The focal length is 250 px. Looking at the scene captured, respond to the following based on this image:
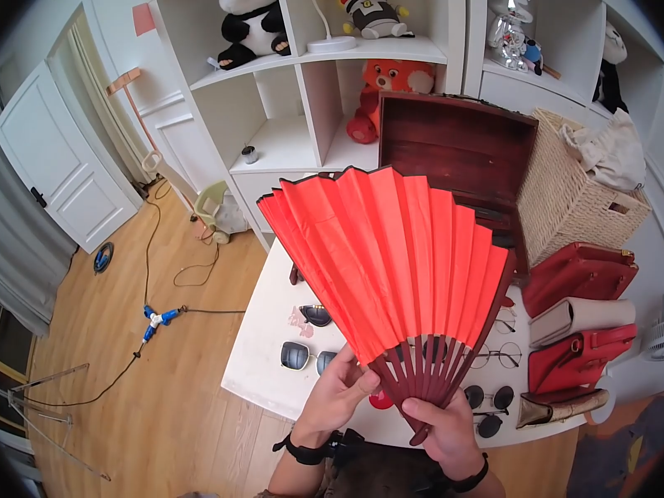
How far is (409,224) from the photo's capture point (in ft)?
0.932

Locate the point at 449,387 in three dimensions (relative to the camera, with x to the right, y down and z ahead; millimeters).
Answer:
(135, 160, 238)

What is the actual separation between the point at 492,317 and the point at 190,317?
1.506 metres

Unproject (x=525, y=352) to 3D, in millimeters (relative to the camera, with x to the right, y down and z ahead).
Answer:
(392, 210, 372)

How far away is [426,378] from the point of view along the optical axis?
0.238 metres

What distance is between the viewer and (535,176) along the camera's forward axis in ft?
1.456

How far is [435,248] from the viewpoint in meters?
0.295

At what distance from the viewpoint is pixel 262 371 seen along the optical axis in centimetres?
43.9

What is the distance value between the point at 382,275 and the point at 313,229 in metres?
0.082

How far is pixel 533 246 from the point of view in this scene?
1.479ft

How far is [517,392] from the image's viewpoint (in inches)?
13.04

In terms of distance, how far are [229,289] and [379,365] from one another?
1323 mm

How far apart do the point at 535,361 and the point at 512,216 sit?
36.3cm

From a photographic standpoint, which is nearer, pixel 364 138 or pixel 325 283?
pixel 325 283

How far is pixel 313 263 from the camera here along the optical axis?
0.229 metres

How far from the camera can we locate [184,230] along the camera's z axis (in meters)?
1.718

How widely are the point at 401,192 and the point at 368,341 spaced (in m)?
0.171

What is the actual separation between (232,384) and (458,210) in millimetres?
511

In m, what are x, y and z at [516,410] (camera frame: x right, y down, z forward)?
(0.352, 0.310, 0.313)

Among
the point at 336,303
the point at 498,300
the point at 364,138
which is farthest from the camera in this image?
the point at 364,138

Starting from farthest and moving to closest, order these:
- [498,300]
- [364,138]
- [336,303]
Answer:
[364,138] > [498,300] > [336,303]
